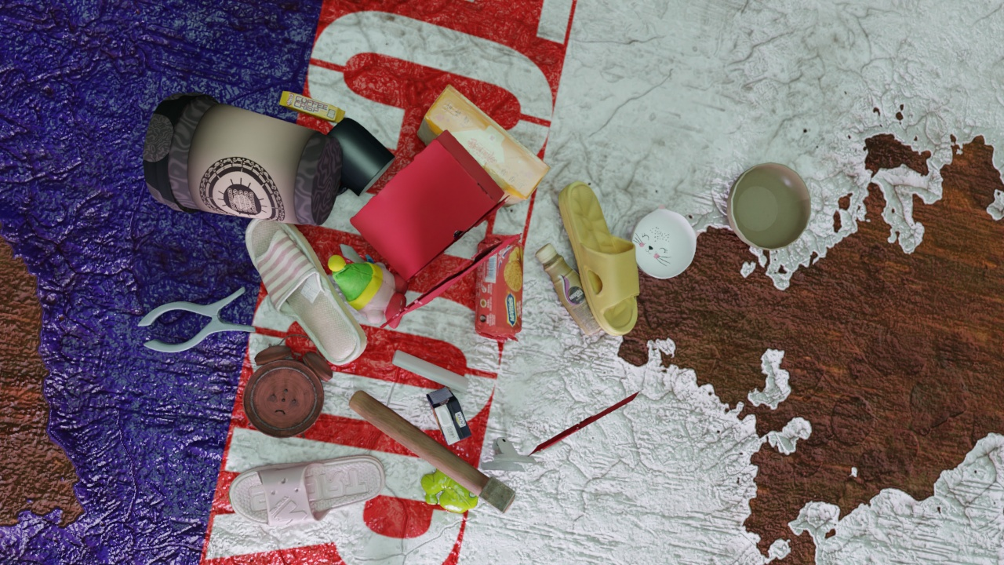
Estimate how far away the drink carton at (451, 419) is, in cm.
112.4
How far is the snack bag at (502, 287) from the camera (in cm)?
116.5
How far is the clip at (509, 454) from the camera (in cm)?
117.8
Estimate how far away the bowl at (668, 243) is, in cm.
122.5
